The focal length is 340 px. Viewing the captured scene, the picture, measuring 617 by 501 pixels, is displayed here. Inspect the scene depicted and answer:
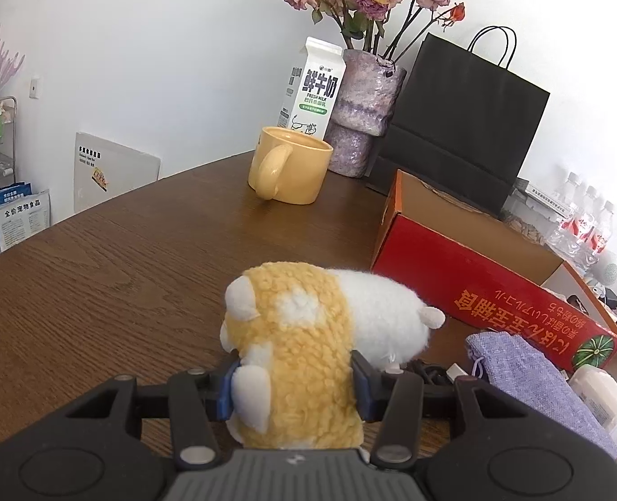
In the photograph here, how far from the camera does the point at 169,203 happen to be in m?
0.321

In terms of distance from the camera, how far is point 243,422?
11.0 cm

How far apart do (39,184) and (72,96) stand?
0.465 meters

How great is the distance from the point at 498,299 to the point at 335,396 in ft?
0.762

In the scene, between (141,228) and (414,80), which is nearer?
(141,228)

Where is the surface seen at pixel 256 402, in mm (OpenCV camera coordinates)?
(-18, 53, 107)

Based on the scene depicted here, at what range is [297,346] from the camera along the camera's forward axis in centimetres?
12.3

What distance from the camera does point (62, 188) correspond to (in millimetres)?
1036

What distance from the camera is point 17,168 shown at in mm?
1099

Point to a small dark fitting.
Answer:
(33, 88)

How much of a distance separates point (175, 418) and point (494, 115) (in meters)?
0.628

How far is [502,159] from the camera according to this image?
515 mm

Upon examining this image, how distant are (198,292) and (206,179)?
220 mm

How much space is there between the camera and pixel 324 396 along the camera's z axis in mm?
113

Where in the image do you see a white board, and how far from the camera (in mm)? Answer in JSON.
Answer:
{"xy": [115, 173], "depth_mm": 919}

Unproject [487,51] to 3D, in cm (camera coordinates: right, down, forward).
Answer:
(36.8, -41.4, 52.8)

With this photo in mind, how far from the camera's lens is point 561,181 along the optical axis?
1.894 feet

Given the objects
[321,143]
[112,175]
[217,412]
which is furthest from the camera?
[112,175]

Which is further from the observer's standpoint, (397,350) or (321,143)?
(321,143)
